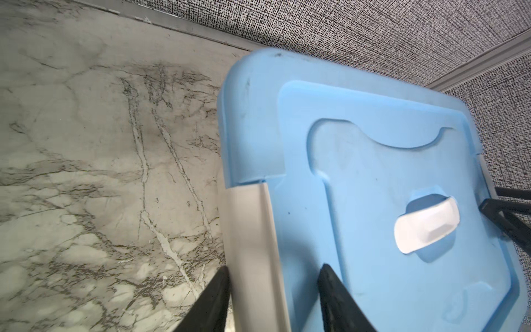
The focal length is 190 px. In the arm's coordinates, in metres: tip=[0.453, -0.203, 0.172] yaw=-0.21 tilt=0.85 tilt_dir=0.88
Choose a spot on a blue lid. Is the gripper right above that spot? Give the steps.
Blue lid: at (354, 142)
Going straight down, the gripper lands at: (272, 277)
Gap right in the image ≈ 0.059 m
Gap up in the image ≈ 0.076 m
Image right, in the arm's axes = (cos(yaw), sin(yaw)) = (cos(-0.21), sin(-0.21)) = (0.978, -0.208)
Image up, in the arm's axes = (-sin(yaw), cos(yaw)) = (0.208, 0.978)
Move = gap right · image right + gap up · image up = 0.059 · (0.978, -0.208) + 0.076 · (0.208, 0.978) = (0.074, 0.062) m
New position = tip + move = (0.453, -0.203) + (0.074, 0.062) = (0.527, -0.141) m
Length of the move = √(0.074² + 0.062²) = 0.097 m
Lined up (within 0.02 m)? 0.097 ≥ 0.02, so no
